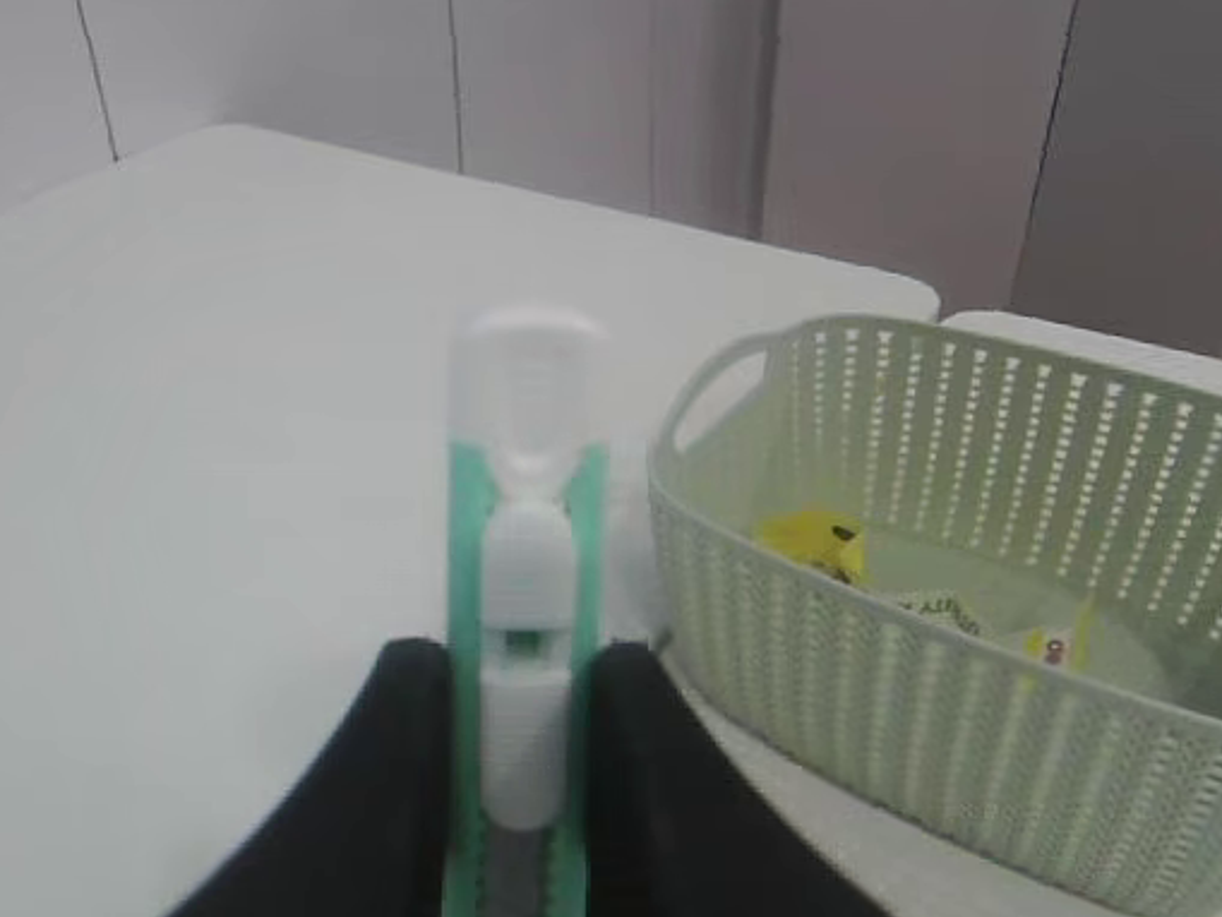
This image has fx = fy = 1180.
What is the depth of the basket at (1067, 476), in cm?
41.3
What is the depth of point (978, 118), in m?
1.377
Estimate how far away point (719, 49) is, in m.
1.477
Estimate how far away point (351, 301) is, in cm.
70.0
